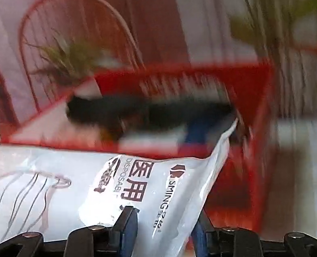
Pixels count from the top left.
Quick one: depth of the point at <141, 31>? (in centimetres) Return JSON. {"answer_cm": 63.6}
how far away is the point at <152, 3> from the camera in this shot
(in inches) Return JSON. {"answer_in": 23.3}
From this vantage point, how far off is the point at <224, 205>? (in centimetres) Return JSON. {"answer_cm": 23.9}
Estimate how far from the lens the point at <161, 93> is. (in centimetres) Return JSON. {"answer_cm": 48.3}
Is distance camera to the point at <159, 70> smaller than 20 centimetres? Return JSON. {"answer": false}
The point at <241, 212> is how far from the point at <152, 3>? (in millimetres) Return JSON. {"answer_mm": 492}
